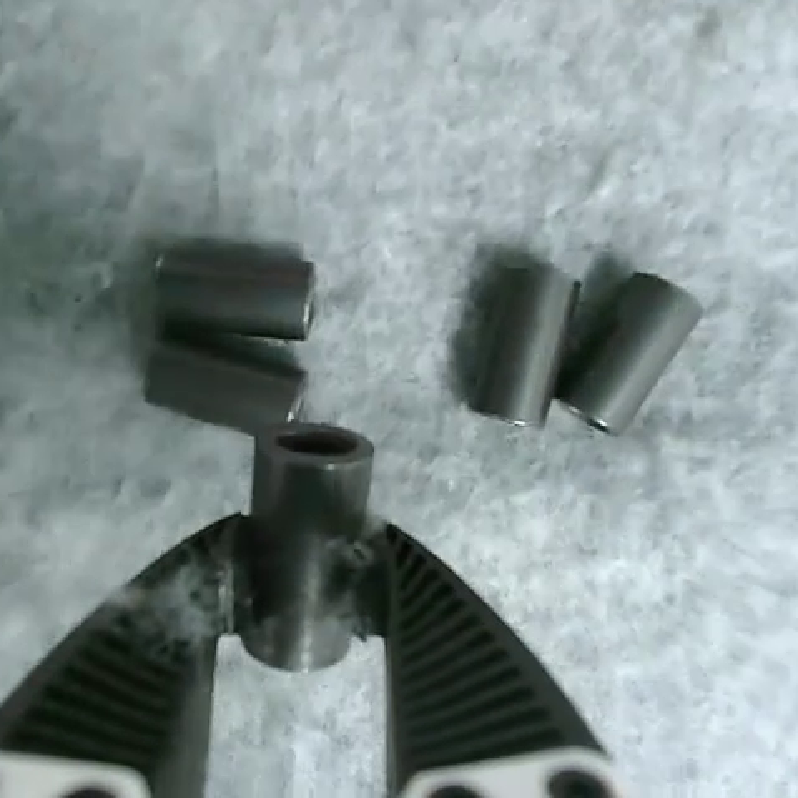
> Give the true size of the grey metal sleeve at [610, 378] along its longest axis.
About 3 cm.
